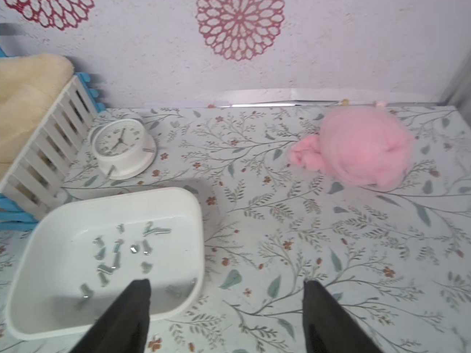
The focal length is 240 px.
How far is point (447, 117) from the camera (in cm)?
49.3
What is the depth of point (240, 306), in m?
0.331
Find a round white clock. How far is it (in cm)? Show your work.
Pixel: (124, 148)
Edges: (115, 121), (133, 176)
Size in the image = sqrt((133 - 115)**2 + (176 - 121)**2) = 58 px
Actual size ~ 11.9 cm
Depth = focal length * actual size / size in the image = 240 * 11.9 / 58 = 49.2 cm
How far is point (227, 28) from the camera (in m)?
0.489
